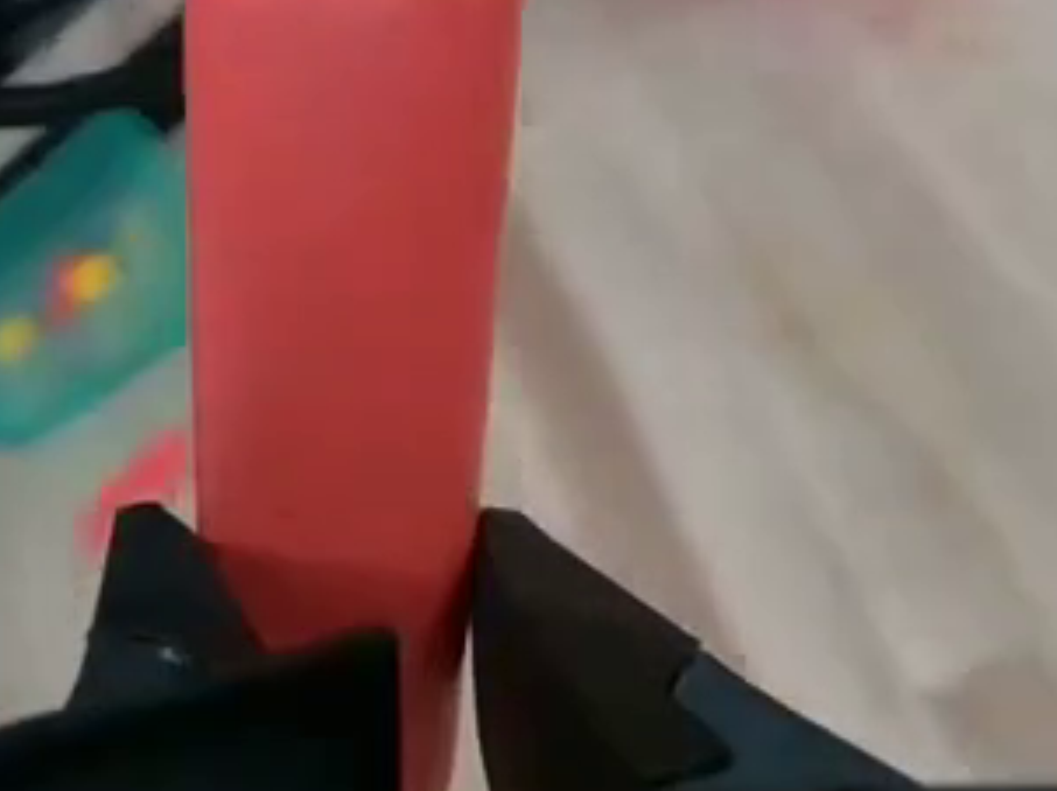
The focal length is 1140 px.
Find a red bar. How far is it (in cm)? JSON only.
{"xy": [348, 50], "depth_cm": 8.3}
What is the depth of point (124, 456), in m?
0.614
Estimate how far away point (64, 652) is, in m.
0.581
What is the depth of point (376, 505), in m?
0.096
